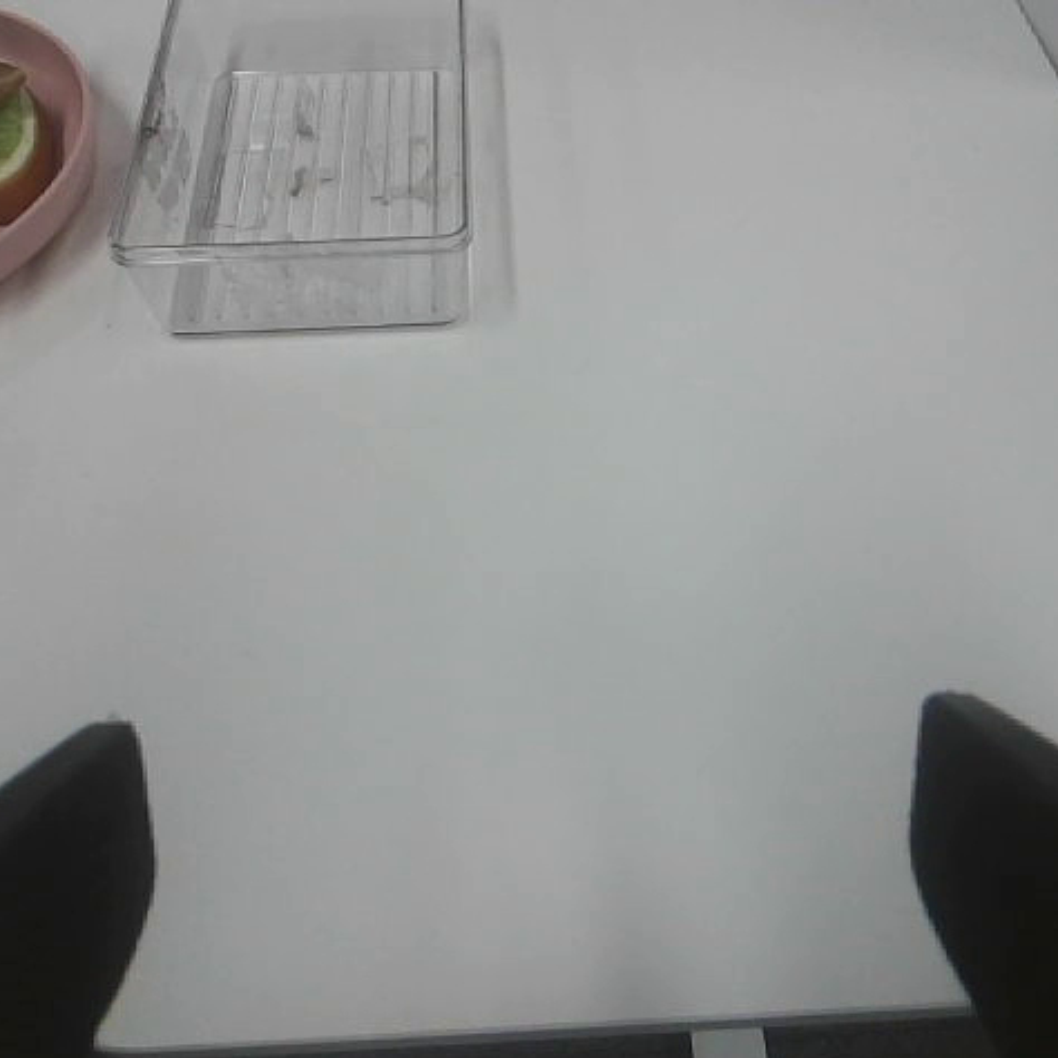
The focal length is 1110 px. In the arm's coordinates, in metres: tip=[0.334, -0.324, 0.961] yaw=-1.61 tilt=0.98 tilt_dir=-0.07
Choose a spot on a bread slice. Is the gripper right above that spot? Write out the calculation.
Bread slice: pixel (14, 184)
Going straight down, the gripper lands: below the image
Error right in the image: about -0.194 m
Error up in the image: about 0.336 m
Image right, in the arm's axes = (cos(yaw), sin(yaw)) = (cos(-1.61), sin(-1.61)) = (-0.039, -0.999)
Image up, in the arm's axes = (-sin(yaw), cos(yaw)) = (0.999, -0.039)
Move = error right * image right + error up * image up = -0.194 * (-0.039, -0.999) + 0.336 * (0.999, -0.039) = (0.343, 0.181) m
Target = tip + move = (0.334, -0.324) + (0.343, 0.181) = (0.677, -0.143) m
Distance to move = sqrt(0.343^2 + 0.181^2) = 0.388 m
Lined up (within 0.02 m)? 0.388 >= 0.02, so no
